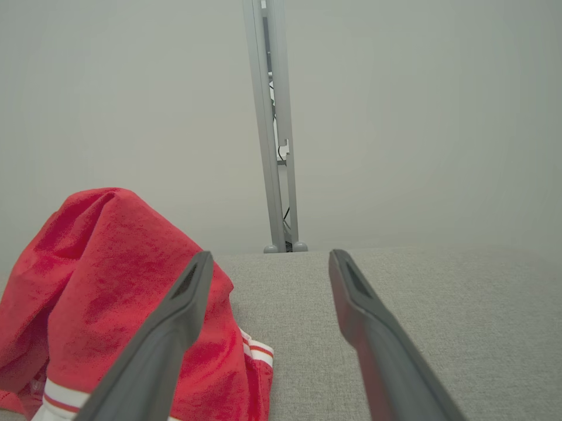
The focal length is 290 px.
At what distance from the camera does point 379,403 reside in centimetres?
6.3

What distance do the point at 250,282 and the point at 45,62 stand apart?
672mm

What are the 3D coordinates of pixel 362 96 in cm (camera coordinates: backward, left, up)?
(-62.3, -16.6, 23.6)

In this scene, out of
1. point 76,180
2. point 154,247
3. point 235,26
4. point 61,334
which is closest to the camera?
point 61,334

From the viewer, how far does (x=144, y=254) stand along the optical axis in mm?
195

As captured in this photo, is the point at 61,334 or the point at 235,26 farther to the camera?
the point at 235,26

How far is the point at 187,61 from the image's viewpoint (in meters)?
0.610

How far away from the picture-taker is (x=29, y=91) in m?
0.623

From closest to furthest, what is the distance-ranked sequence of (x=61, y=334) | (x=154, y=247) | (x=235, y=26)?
(x=61, y=334) → (x=154, y=247) → (x=235, y=26)

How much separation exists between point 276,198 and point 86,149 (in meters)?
0.462

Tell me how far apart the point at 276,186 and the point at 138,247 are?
51.7 cm

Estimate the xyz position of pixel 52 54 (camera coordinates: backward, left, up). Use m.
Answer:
(-0.603, 0.488, 0.335)

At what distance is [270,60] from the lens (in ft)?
2.040

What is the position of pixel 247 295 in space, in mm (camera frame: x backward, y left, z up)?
(-332, 40, -101)

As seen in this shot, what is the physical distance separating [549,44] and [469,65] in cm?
15.0

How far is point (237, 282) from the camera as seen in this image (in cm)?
36.1

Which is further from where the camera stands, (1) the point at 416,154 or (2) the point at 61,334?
(1) the point at 416,154

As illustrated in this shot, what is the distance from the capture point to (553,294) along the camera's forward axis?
0.309 metres

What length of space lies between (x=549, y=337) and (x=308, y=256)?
10.86 inches

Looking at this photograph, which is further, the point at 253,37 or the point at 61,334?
the point at 253,37

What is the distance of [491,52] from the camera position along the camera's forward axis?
0.583 meters

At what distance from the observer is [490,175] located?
657 mm

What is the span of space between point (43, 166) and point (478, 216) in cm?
105.0
